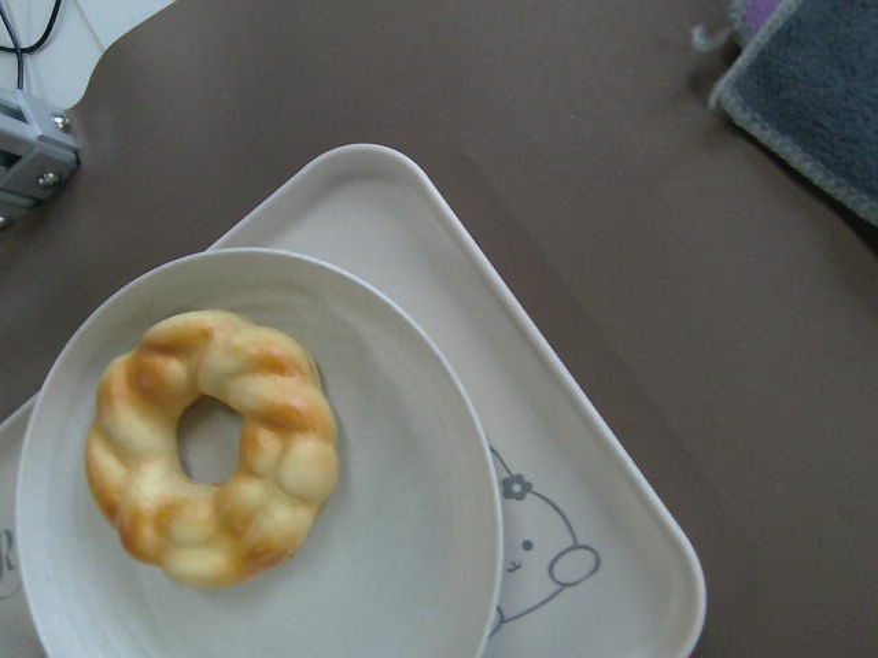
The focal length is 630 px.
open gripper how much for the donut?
~0.101m
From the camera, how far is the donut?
~0.233m
